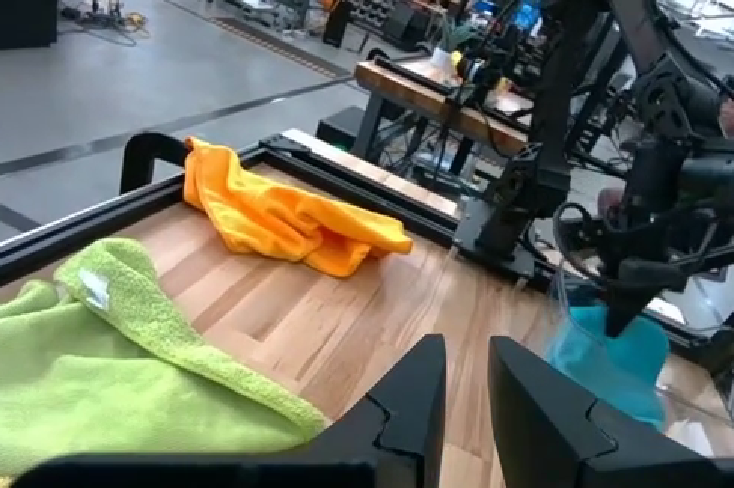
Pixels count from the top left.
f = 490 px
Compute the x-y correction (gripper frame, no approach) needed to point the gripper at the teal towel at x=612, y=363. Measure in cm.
The in-plane displacement from the gripper axis to the teal towel at x=612, y=363 amounts to 17.3 cm to the right and 19.6 cm down.

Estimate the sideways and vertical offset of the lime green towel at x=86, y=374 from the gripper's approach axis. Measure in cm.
It's 23.2 cm to the left and 11.2 cm down in the gripper's frame.

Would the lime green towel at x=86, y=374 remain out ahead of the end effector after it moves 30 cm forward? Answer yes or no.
No

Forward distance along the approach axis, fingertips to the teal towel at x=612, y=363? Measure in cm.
33.5 cm forward.

